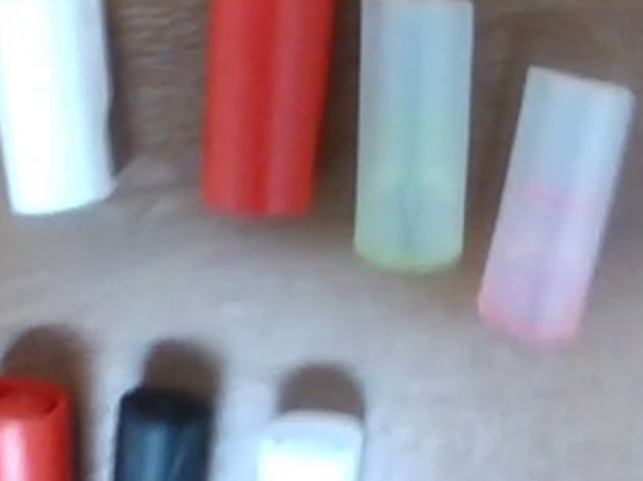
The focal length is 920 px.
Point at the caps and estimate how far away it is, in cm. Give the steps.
Location: (270, 72)
Opposite edges: (205, 67), (330, 75)
Span in pixels = √((330 - 205)² + (75 - 67)²) = 125 px
True span ≈ 1.7 cm
Distance from the camera = focal length × true span / span in pixels = 920 × 1.7 / 125 = 12.5 cm
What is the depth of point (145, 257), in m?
0.144
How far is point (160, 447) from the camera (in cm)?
13.6
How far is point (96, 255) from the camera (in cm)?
14.5
